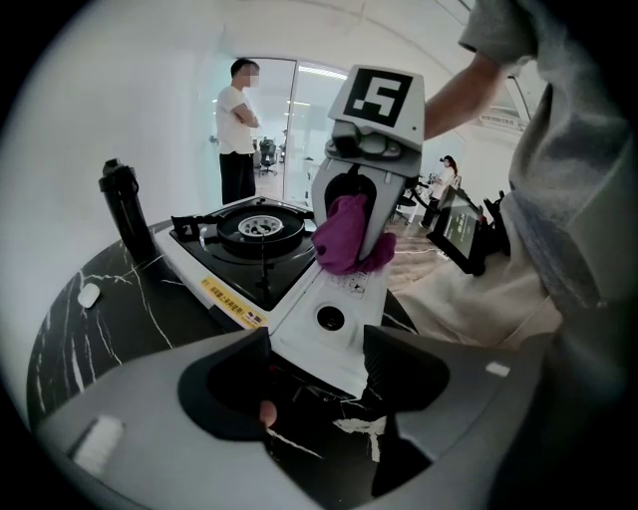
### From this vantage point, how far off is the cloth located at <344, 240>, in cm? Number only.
13.3

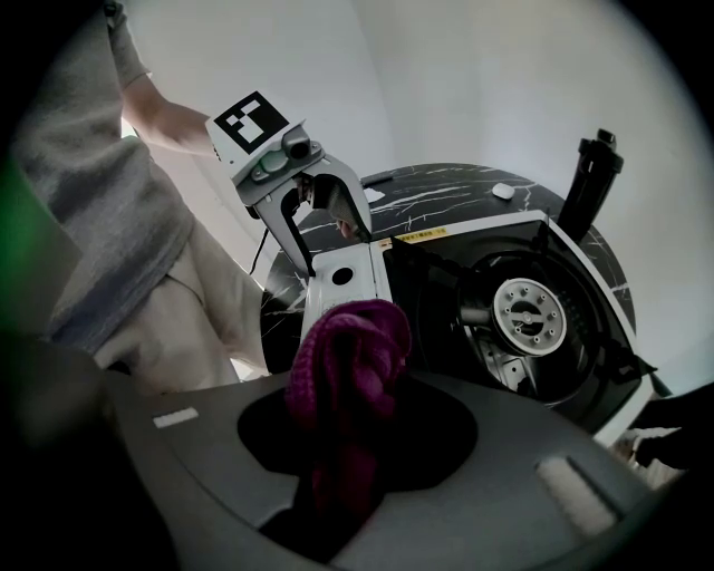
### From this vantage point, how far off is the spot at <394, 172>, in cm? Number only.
52.0

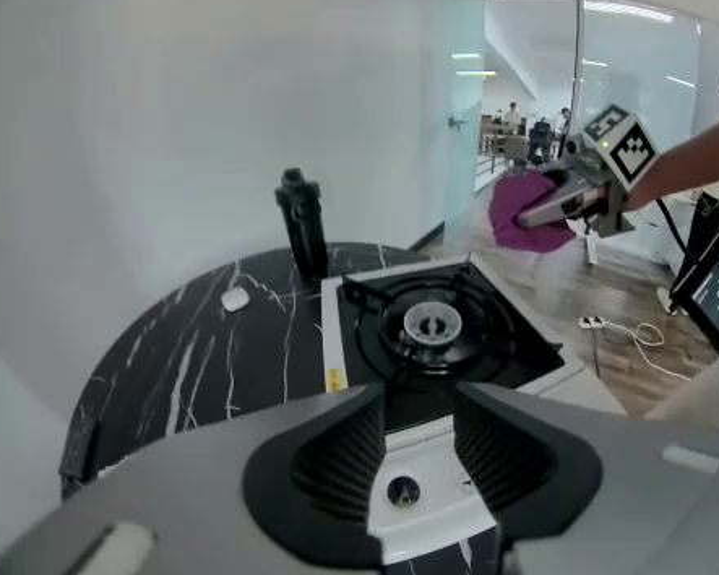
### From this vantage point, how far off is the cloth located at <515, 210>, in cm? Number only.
23.7

